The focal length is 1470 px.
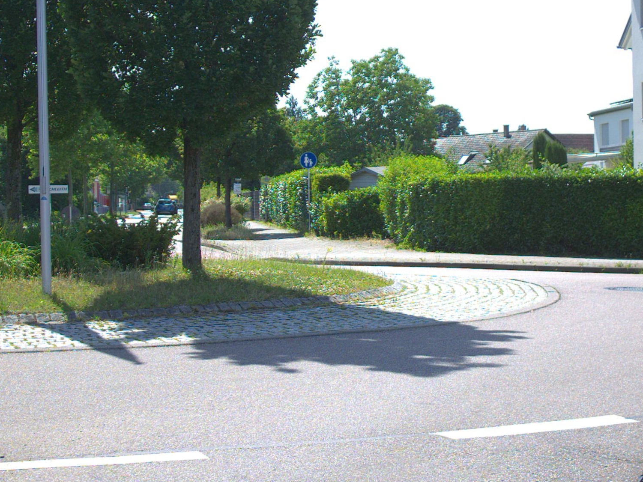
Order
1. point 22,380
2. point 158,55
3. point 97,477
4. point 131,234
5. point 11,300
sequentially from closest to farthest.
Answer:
point 97,477 < point 22,380 < point 11,300 < point 158,55 < point 131,234

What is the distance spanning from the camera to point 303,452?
8.89 meters

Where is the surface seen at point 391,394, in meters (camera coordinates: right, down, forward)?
(0.53, 1.15, 11.17)

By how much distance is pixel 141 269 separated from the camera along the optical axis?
2034 cm

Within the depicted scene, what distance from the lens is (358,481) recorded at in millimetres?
7985

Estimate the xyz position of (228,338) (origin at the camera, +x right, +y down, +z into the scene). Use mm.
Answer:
(-917, 962, 14485)

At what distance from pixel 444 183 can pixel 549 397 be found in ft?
92.0

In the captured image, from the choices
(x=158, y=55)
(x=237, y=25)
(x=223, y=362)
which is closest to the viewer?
(x=223, y=362)

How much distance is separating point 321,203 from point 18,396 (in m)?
40.5

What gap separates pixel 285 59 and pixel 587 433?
31.6ft

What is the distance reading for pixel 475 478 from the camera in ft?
26.8

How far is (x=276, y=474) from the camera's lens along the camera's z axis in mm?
8225

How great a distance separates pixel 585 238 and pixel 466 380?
24023 millimetres

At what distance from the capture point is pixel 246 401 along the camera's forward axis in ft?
35.5

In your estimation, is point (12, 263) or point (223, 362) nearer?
point (223, 362)

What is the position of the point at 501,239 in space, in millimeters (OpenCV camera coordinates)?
(4523, -36, 36898)

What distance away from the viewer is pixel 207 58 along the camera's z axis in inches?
708

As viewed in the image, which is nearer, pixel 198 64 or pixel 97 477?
pixel 97 477

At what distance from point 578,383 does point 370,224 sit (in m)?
36.6

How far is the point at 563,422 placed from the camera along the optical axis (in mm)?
10086

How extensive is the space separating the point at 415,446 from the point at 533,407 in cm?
167

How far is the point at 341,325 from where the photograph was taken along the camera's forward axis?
51.5 ft

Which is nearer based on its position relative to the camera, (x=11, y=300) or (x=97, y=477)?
(x=97, y=477)
